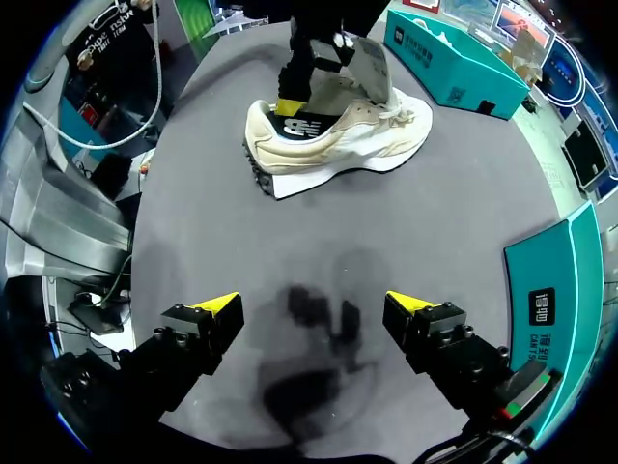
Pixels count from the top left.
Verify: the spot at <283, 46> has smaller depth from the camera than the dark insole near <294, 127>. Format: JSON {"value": false}
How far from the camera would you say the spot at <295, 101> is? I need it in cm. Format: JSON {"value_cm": 16.5}
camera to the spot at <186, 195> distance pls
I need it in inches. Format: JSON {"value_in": 11.2}
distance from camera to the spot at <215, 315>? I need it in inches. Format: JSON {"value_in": 2.9}
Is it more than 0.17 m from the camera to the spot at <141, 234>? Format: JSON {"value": true}
